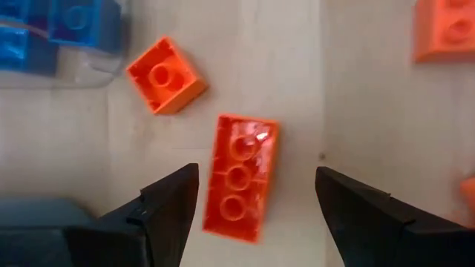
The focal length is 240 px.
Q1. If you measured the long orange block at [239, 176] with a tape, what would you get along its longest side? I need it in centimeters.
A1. 6.7 cm

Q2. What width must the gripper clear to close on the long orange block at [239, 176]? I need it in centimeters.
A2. 3.2 cm

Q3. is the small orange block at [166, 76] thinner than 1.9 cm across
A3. no

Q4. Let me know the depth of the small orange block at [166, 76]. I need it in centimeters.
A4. 13.8 cm

